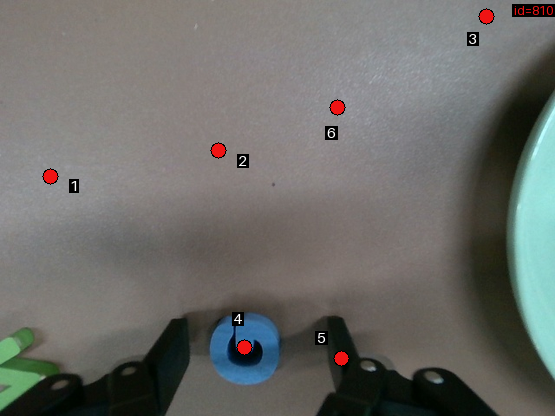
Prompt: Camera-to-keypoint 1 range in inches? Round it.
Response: 6

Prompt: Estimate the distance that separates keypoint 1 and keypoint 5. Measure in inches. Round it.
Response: 6

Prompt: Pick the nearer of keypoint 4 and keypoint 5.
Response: keypoint 5

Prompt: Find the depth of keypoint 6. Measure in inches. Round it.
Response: 6

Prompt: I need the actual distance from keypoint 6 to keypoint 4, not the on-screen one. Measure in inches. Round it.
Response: 4

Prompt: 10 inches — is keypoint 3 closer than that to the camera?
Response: yep

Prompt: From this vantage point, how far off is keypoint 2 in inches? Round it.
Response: 6

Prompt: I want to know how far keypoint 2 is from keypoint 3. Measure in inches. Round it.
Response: 5

